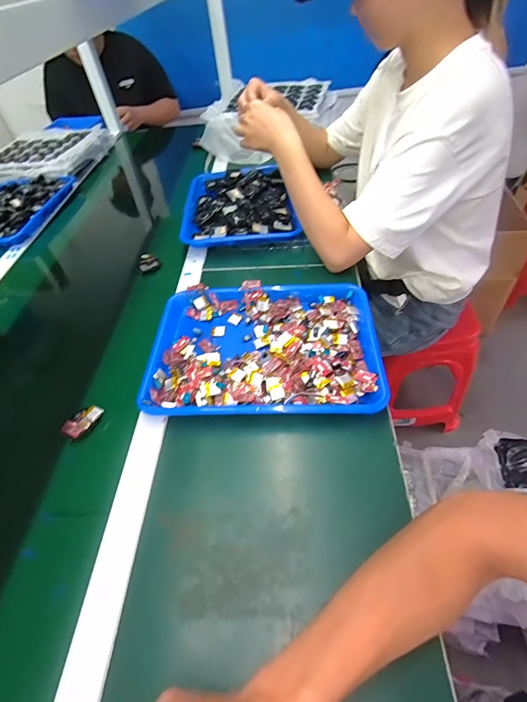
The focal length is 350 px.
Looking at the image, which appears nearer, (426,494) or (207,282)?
(207,282)

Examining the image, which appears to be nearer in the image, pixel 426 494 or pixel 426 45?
pixel 426 45

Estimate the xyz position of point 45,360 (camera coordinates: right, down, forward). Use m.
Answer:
(-1.235, 0.055, 2.004)

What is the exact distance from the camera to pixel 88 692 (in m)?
0.306

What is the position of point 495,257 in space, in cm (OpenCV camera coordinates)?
(74.4, -29.8, 113.4)

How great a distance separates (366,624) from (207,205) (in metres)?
0.788

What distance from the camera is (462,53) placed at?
53.9cm

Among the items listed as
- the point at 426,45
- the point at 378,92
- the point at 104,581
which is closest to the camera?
the point at 104,581

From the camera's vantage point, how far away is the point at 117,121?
4.129 ft

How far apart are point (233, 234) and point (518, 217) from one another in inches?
40.63

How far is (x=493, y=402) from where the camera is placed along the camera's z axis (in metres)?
1.249

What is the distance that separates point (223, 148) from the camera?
1019 mm

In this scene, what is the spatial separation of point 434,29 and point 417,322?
0.513m

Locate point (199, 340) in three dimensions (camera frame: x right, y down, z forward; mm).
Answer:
(-101, -17, 560)

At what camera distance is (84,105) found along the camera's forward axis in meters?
1.491

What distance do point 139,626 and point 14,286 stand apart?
3.082 feet

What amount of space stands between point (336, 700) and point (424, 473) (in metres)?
0.696

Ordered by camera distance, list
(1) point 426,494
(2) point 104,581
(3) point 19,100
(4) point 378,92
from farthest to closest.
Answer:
(3) point 19,100 → (1) point 426,494 → (4) point 378,92 → (2) point 104,581

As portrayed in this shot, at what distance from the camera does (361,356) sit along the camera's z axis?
0.508 m

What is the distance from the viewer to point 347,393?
1.512ft

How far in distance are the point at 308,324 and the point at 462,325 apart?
567mm

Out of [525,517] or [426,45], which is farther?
[426,45]

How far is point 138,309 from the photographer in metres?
0.662
